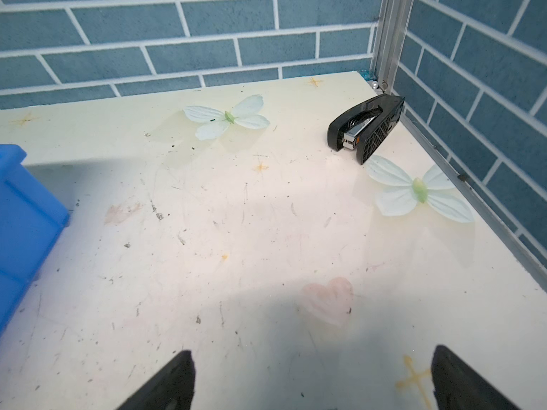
left-right and up-down from the tool axis to the black stapler at <358, 130>: 6.2 centimeters right, 4.8 centimeters up
depth to the black stapler at <358, 130>: 26.3 centimeters
